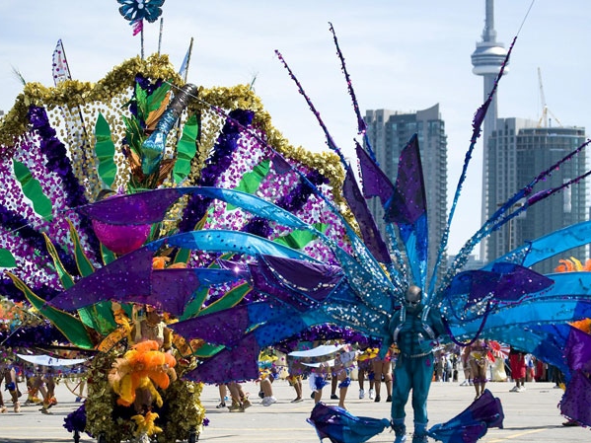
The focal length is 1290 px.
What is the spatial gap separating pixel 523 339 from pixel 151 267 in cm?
390

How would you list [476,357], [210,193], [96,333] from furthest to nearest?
1. [476,357]
2. [96,333]
3. [210,193]

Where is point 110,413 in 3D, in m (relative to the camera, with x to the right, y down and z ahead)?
(-2.07, 2.15, 14.47)

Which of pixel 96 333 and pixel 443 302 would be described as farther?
pixel 96 333

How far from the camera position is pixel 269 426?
62.0 ft

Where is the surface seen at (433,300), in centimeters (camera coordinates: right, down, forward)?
(141, 81, 1314)

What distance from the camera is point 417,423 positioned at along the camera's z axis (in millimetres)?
13021

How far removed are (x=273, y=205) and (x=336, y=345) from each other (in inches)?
173

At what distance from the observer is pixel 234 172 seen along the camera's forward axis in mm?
16821

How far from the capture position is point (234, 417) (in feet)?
70.3

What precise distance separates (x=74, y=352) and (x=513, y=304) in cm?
613

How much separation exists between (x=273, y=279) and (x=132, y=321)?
280 centimetres

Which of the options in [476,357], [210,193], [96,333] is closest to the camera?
[210,193]

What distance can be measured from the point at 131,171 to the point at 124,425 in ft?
11.1

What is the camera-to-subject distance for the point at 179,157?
1651cm

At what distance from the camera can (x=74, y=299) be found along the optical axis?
42.3 ft

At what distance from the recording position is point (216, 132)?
16.7 metres

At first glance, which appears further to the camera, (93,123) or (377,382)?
(377,382)

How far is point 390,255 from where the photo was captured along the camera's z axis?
13519mm

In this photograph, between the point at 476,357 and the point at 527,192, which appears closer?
the point at 527,192

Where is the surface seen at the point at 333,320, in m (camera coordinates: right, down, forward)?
(0.40, 1.02, 13.31)

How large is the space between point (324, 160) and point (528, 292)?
5188 millimetres

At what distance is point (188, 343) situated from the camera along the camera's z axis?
15.5 metres
